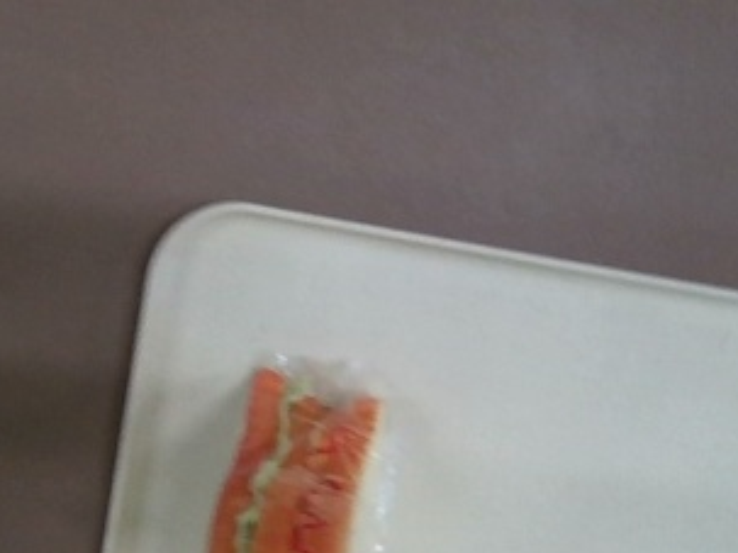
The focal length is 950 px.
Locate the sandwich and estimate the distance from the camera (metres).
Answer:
(298, 539), 0.345 metres

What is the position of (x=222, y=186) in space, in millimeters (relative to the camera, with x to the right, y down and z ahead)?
(-57, -35, 360)

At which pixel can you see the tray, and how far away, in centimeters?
[685,466], 40.0 centimeters

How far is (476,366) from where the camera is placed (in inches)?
15.04

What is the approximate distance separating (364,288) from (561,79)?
0.360 feet

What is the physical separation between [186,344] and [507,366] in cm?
12.7

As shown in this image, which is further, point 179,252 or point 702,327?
point 702,327

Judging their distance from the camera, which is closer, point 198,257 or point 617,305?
point 198,257

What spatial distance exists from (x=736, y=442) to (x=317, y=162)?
0.20 meters

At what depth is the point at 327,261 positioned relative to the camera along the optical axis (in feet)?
1.21

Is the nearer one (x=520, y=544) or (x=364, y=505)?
(x=364, y=505)

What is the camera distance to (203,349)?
0.36 m

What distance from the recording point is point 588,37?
0.37m

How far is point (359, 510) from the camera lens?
1.188ft

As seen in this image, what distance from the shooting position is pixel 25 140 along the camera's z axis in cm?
34.7

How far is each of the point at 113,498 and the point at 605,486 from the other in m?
0.20

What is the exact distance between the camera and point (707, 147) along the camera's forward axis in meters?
0.38

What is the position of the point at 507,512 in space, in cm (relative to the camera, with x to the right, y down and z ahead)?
(5.5, 9.6, 39.2)

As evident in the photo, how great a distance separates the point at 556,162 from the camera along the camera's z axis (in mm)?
377
